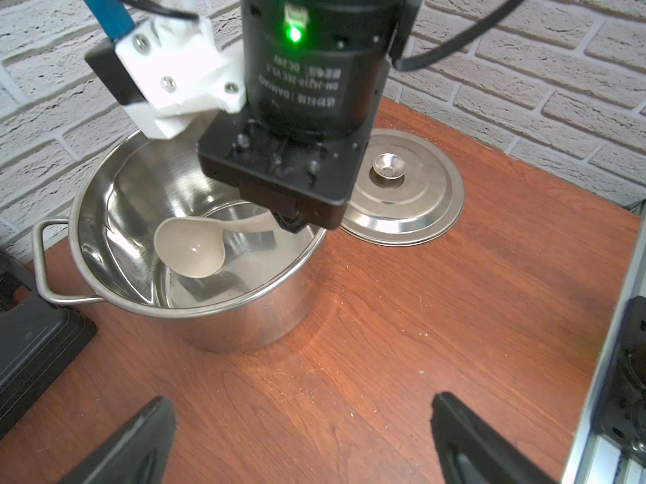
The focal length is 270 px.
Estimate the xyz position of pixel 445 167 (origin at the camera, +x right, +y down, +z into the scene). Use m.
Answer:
(0.213, -0.122, 0.497)

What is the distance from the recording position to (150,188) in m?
0.344

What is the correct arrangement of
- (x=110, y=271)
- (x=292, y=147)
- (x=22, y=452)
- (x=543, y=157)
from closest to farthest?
(x=292, y=147) → (x=110, y=271) → (x=22, y=452) → (x=543, y=157)

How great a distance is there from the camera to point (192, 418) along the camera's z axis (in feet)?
0.997

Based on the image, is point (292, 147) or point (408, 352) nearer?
point (292, 147)

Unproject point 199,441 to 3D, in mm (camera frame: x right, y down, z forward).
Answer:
(-140, 213, 294)

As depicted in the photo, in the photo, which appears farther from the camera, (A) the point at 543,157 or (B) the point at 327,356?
(A) the point at 543,157

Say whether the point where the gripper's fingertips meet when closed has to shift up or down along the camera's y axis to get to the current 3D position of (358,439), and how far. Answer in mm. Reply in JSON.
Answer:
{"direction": "down", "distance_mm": 157}

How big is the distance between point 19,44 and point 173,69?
0.372 m

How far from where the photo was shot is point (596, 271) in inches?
16.77

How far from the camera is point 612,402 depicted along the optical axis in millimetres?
324

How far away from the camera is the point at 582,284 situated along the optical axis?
415 millimetres

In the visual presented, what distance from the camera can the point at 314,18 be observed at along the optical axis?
9.5cm

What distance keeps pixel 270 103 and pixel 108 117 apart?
458mm

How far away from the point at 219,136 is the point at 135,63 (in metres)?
0.057

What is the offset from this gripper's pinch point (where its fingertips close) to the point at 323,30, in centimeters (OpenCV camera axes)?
(0.6, -12.2, 0.3)

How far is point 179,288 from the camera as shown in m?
0.373

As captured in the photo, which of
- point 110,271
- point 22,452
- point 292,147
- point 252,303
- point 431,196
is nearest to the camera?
point 292,147

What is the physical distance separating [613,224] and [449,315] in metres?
0.325

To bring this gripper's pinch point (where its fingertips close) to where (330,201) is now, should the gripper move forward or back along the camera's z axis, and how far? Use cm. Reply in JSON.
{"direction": "forward", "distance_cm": 2.5}

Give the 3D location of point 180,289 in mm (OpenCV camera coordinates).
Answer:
(-203, 64, 372)

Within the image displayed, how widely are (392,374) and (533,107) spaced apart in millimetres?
542

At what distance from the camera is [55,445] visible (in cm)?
28.3

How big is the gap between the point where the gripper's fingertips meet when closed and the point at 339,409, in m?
0.262

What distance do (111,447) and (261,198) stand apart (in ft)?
0.330

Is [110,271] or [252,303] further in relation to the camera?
[110,271]

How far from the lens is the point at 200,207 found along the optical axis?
0.411 meters
